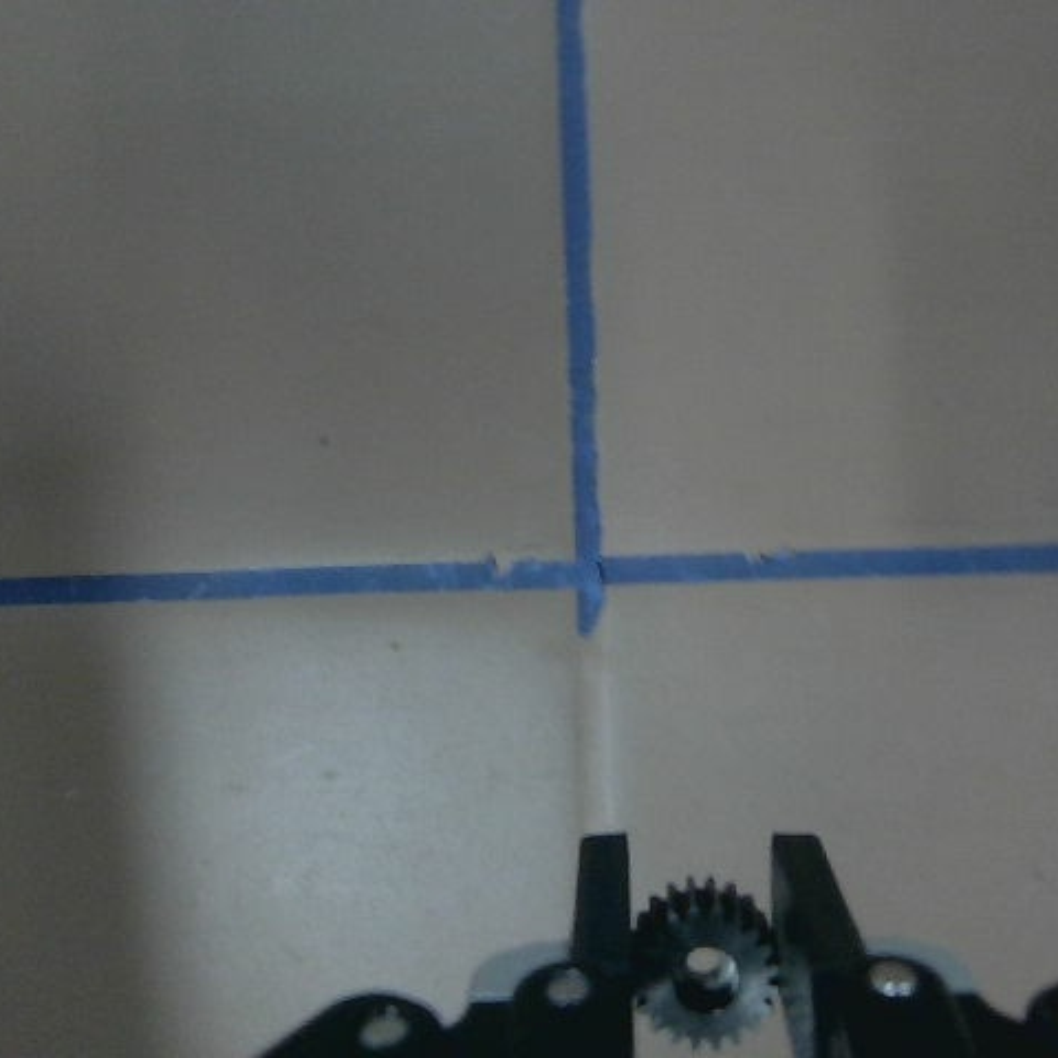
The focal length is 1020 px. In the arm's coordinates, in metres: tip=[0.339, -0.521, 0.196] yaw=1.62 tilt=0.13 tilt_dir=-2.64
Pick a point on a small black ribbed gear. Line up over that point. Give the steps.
Small black ribbed gear: pixel (704, 948)
Spot straight below the gripper: (701, 905)
Gap right in the picture ≈ 0.001 m
Gap up in the picture ≈ -0.004 m
Picture right, in the arm's axes = (cos(yaw), sin(yaw)) = (cos(1.62), sin(1.62)) = (-0.049, 0.999)
Picture up, in the arm's axes = (-sin(yaw), cos(yaw)) = (-0.999, -0.049)
Move = gap right * picture right + gap up * picture up = 0.001 * (-0.049, 0.999) + (-0.004) * (-0.999, -0.049) = (0.004, 0.001) m
Target = tip + move = (0.339, -0.521) + (0.004, 0.001) = (0.343, -0.520) m
Length of the move = sqrt(0.004^2 + 0.001^2) = 0.004 m
Already lined up (within 0.02 m)? 0.004 < 0.02, so yes
